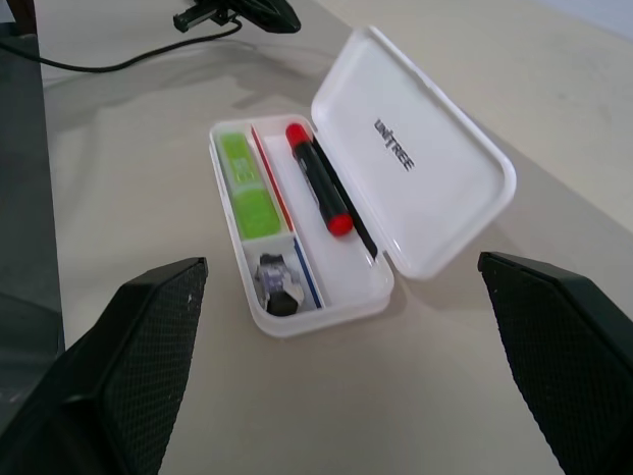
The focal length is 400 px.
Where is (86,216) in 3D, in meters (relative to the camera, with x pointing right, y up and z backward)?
(-0.168, 0.015, -0.289)

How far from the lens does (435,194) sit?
24.3cm

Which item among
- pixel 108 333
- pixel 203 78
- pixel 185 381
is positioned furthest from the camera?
pixel 203 78

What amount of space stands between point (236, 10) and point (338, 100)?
129 millimetres

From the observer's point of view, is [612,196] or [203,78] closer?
[612,196]

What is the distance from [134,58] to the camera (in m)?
0.44

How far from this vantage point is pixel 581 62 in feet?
1.71

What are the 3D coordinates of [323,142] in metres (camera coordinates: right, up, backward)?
(0.006, 0.081, -0.340)

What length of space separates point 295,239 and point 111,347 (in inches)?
8.44

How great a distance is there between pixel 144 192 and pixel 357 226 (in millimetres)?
167

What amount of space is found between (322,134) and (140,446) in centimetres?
31.2

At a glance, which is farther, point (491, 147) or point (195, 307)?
point (491, 147)

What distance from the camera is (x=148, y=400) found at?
6.6cm

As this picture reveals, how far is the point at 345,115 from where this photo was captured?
334 millimetres

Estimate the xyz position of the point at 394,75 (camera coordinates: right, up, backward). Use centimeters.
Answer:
(5.6, 11.5, -28.5)

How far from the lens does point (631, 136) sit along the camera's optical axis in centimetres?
40.8

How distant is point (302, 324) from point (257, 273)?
0.161 ft

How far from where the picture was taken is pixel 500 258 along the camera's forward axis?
0.314 ft

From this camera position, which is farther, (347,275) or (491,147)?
(347,275)

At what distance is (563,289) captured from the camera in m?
0.07

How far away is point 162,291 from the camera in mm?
74

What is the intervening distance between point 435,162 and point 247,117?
214 mm

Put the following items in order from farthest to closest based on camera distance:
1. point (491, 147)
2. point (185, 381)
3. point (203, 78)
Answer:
point (203, 78) > point (491, 147) > point (185, 381)
